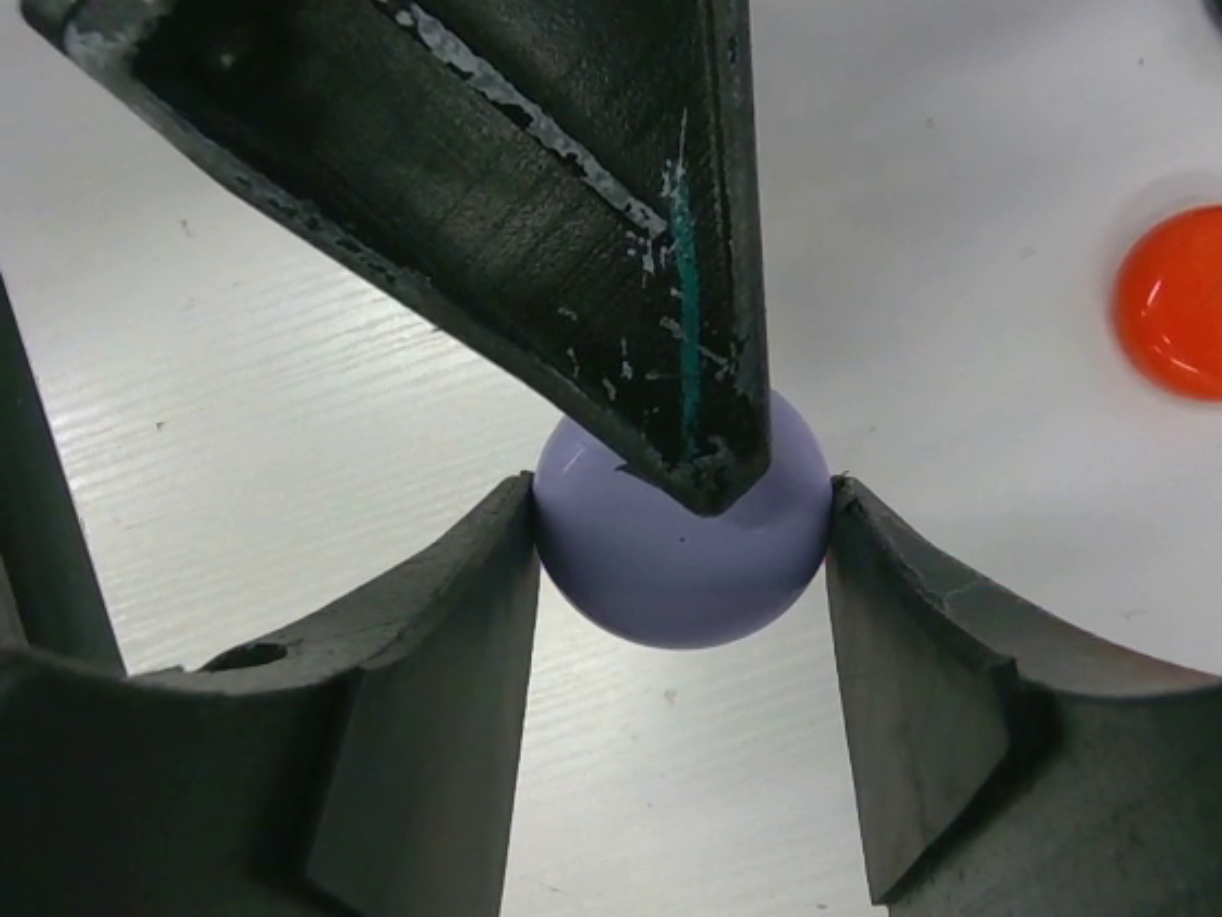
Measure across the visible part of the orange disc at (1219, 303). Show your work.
Actual span ≈ 4.8 cm
Endpoints: (1219, 205), (1219, 401)
Span in the image = 401 - 205 = 196 px
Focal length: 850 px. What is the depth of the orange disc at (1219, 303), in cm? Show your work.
Distance from the camera = focal length · actual span / span in the image = 850 · 4.8 / 196 = 20.8 cm
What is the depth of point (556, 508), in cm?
13.1
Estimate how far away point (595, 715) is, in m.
0.235
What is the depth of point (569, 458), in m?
0.130
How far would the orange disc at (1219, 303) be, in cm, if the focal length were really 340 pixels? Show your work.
Distance from the camera = focal length · actual span / span in the image = 340 · 4.8 / 196 = 8.3 cm
